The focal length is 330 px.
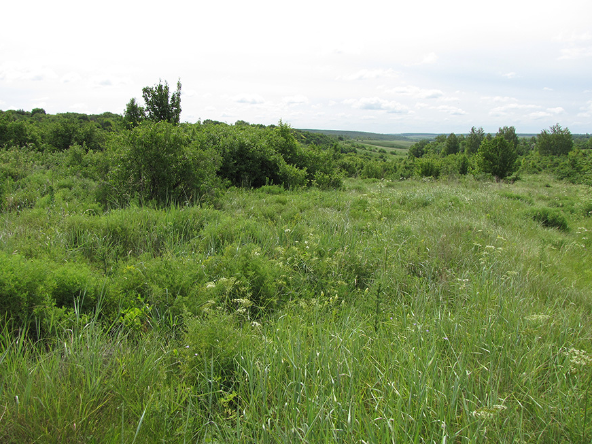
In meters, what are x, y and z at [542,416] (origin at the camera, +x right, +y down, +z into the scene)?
(1.38, 1.09, 1.85)

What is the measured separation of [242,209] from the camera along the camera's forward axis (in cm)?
705

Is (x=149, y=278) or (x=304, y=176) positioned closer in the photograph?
(x=149, y=278)

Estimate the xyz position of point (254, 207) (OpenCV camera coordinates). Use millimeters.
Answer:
(-911, -329, 7165)

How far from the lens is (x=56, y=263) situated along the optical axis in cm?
335

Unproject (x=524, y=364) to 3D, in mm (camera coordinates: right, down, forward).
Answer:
(1540, 963, 2221)

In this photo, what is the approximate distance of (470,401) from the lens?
1.70 m

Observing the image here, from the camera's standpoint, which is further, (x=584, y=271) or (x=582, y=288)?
(x=584, y=271)

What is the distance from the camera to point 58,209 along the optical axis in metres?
5.41

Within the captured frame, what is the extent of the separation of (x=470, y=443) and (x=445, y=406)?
0.35 meters

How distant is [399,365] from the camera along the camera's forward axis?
6.64 feet

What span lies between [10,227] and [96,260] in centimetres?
157

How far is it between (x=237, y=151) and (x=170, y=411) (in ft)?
34.6

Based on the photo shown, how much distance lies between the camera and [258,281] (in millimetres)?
3575

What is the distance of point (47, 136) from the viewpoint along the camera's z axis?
38.4m

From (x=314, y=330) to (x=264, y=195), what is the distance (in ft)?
23.0

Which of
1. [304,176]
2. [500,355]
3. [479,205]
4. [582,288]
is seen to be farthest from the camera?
[304,176]

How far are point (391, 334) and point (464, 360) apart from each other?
0.58 metres

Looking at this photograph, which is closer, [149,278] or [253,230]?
[149,278]

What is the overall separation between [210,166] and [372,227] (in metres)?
4.52

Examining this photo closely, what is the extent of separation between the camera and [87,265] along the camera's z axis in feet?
11.8

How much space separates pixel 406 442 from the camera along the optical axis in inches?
61.1

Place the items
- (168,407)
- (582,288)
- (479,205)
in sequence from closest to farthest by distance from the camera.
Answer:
(168,407) → (582,288) → (479,205)
